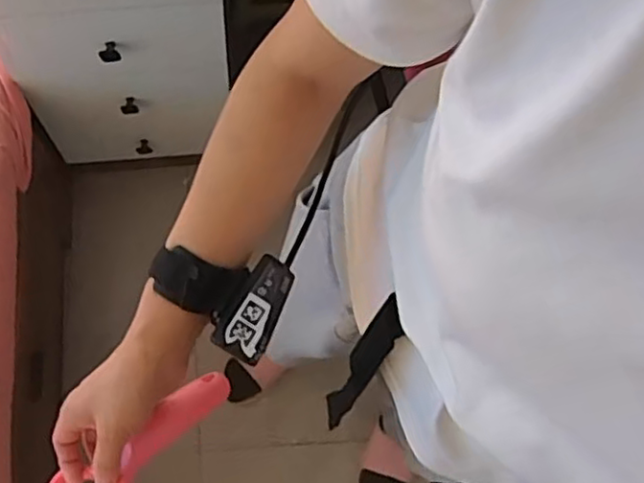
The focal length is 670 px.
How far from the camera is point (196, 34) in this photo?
972 mm

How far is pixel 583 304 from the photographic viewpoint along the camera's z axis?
26.4cm

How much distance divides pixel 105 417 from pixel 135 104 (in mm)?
788

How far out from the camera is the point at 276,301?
45.3 cm

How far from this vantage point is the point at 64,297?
1334mm

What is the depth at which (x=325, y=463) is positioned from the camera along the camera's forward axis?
1.286 m

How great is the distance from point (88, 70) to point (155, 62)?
4.19 inches

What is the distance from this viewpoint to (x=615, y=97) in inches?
8.42

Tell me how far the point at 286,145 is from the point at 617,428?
0.250m

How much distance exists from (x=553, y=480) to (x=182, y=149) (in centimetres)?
109.4

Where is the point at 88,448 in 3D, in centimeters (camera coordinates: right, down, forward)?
(-17.7, 15.3, 49.5)

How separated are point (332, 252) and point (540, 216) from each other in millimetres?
291

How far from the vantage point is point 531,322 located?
0.290 m

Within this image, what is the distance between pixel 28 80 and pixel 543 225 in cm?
96.9

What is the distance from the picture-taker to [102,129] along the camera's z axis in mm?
1178

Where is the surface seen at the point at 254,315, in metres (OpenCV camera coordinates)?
(-0.047, 0.048, 0.446)

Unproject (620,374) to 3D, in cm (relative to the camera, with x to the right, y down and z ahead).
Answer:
(10.7, 4.8, 27.1)

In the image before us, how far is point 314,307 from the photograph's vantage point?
2.038 ft
